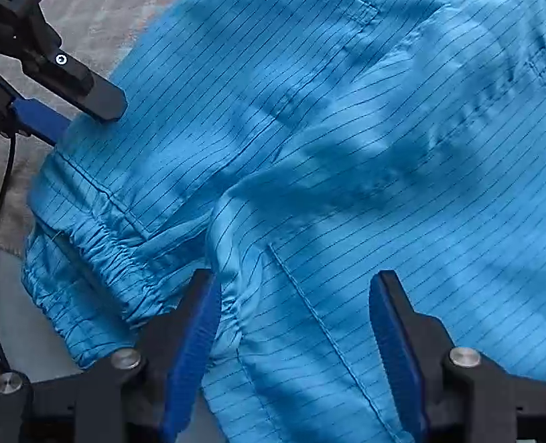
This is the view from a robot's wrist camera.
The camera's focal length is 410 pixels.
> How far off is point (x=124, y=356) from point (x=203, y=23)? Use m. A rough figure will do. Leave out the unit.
0.18
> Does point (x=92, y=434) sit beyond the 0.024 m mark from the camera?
yes
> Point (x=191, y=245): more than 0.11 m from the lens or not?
yes
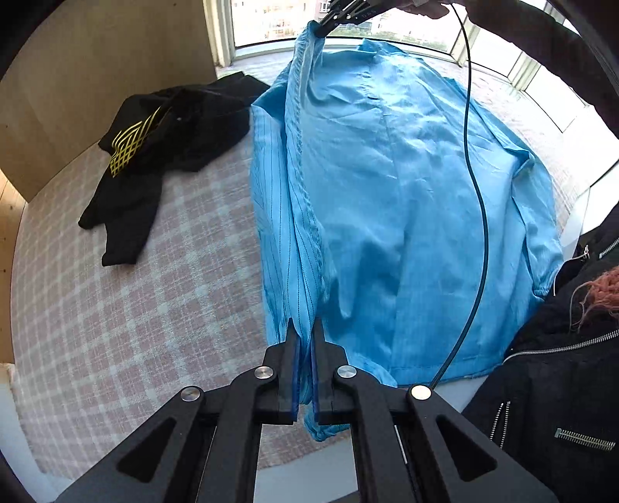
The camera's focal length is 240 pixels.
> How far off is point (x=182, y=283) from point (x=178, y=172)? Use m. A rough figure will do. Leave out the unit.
0.15
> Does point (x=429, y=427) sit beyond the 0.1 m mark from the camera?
no
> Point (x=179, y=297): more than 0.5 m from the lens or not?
no
